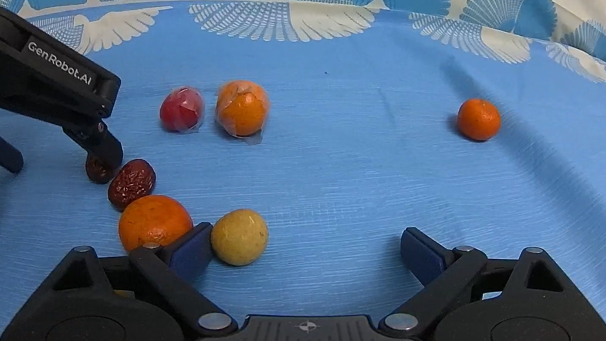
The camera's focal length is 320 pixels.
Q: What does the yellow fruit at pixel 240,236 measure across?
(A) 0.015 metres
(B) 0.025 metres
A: B
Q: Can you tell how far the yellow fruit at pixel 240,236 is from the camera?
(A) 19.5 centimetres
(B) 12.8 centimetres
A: B
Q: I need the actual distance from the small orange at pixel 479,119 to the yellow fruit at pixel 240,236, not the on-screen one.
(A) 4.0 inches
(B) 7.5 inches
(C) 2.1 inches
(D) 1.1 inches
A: B
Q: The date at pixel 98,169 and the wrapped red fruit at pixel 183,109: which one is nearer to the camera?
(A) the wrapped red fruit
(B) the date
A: B
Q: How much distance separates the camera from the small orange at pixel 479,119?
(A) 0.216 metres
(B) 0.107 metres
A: A
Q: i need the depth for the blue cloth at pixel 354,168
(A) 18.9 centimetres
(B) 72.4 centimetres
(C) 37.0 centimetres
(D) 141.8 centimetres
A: A
